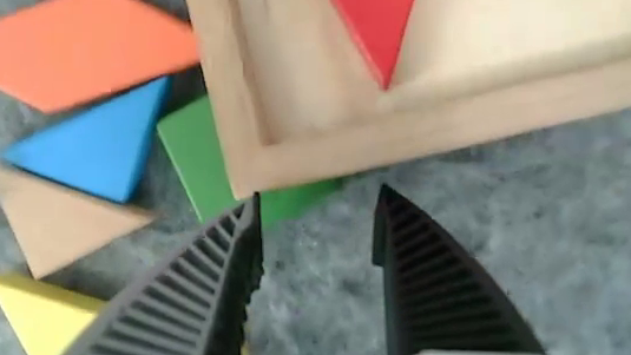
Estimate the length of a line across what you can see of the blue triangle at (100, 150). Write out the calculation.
Real span: about 2.5 cm
Endpoints: (82, 111), (124, 201)
Apparent span = sqrt((124 - 82)^2 + (201 - 111)^2) = 99 px
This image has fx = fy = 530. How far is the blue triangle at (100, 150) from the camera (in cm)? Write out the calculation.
Depth = focal length * real span / apparent span = 530 * 2.5 / 99 = 13.4 cm
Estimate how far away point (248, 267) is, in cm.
11.0
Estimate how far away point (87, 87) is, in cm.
13.3
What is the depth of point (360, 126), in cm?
12.1
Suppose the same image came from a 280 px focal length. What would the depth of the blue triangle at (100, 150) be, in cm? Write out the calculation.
Depth = focal length * real span / apparent span = 280 * 2.5 / 99 = 7.1 cm
